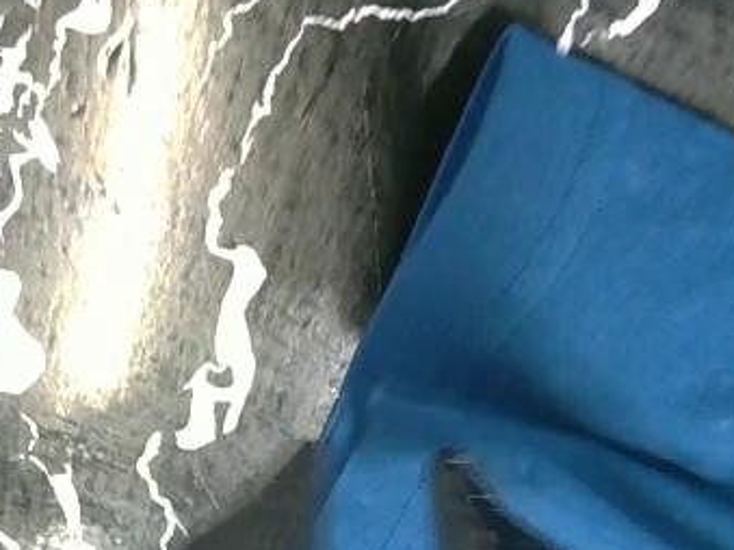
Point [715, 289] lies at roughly 173 mm from the camera.
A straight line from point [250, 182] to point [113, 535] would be 98 mm long.
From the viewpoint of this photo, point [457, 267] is 174 mm away.
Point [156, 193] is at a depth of 175 mm.
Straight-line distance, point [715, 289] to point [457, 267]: 54 mm.
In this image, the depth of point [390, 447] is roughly 188 mm.
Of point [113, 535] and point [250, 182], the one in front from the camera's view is point [250, 182].
